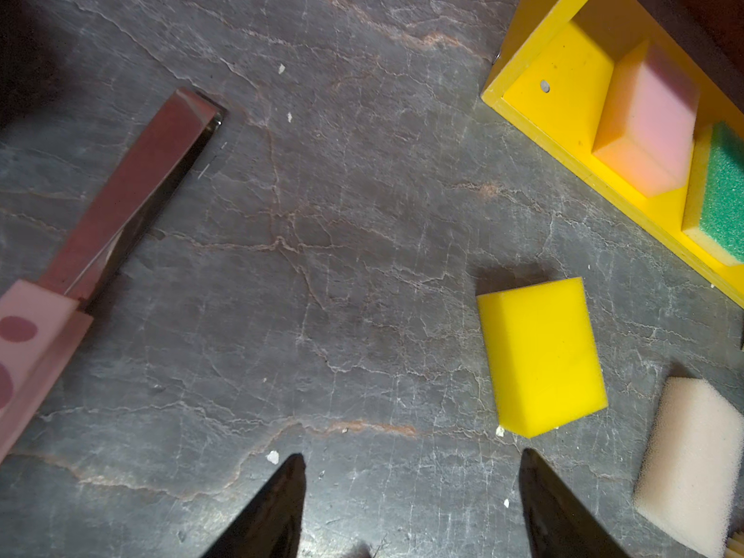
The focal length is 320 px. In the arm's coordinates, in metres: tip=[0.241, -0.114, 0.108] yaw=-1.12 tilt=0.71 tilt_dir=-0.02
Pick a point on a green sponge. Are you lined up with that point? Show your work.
Green sponge: at (723, 190)
Where the gripper would land if lowered straight down: (345, 405)
Gap right in the image ~ 0.337 m
Gap up in the image ~ 0.161 m
Image right, in the arm's axes = (cos(yaw), sin(yaw)) = (cos(-1.12), sin(-1.12)) = (0.436, -0.900)
Image up, in the arm's axes = (-sin(yaw), cos(yaw)) = (0.900, 0.436)
Move = gap right * image right + gap up * image up = 0.337 * (0.436, -0.900) + 0.161 * (0.900, 0.436) = (0.292, -0.233) m
Target = tip + move = (0.241, -0.114) + (0.292, -0.233) = (0.533, -0.347) m
Length of the move = sqrt(0.292**2 + (-0.233)**2) = 0.374 m
Lined up (within 0.02 m)? 0.374 >= 0.02, so no
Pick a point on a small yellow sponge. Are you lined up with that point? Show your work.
Small yellow sponge: at (545, 367)
Where the gripper would land if lowered straight down: (345, 405)
Gap right in the image ~ 0.120 m
Gap up in the image ~ 0.018 m
Image right, in the arm's axes = (cos(yaw), sin(yaw)) = (cos(-1.12), sin(-1.12)) = (0.436, -0.900)
Image up, in the arm's axes = (-sin(yaw), cos(yaw)) = (0.900, 0.436)
Move = gap right * image right + gap up * image up = 0.120 * (0.436, -0.900) + 0.018 * (0.900, 0.436) = (0.069, -0.100) m
Target = tip + move = (0.241, -0.114) + (0.069, -0.100) = (0.310, -0.214) m
Length of the move = sqrt(0.069**2 + (-0.100)**2) = 0.121 m
Lined up (within 0.02 m)? 0.121 >= 0.02, so no
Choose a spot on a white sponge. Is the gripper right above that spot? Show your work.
White sponge: at (688, 475)
Where the gripper would land if lowered straight down: (345, 405)
Gap right in the image ~ 0.257 m
Gap up in the image ~ -0.062 m
Image right, in the arm's axes = (cos(yaw), sin(yaw)) = (cos(-1.12), sin(-1.12)) = (0.436, -0.900)
Image up, in the arm's axes = (-sin(yaw), cos(yaw)) = (0.900, 0.436)
Move = gap right * image right + gap up * image up = 0.257 * (0.436, -0.900) + (-0.062) * (0.900, 0.436) = (0.056, -0.258) m
Target = tip + move = (0.241, -0.114) + (0.056, -0.258) = (0.297, -0.372) m
Length of the move = sqrt(0.056**2 + (-0.258)**2) = 0.264 m
Lined up (within 0.02 m)? 0.264 >= 0.02, so no
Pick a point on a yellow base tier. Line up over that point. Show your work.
Yellow base tier: at (561, 112)
Where the gripper would land if lowered straight down: (345, 405)
Gap right in the image ~ 0.166 m
Gap up in the image ~ 0.205 m
Image right, in the arm's axes = (cos(yaw), sin(yaw)) = (cos(-1.12), sin(-1.12)) = (0.436, -0.900)
Image up, in the arm's axes = (-sin(yaw), cos(yaw)) = (0.900, 0.436)
Move = gap right * image right + gap up * image up = 0.166 * (0.436, -0.900) + 0.205 * (0.900, 0.436) = (0.257, -0.060) m
Target = tip + move = (0.241, -0.114) + (0.257, -0.060) = (0.498, -0.174) m
Length of the move = sqrt(0.257**2 + (-0.060)**2) = 0.264 m
Already lined up (within 0.02 m)? 0.264 >= 0.02, so no
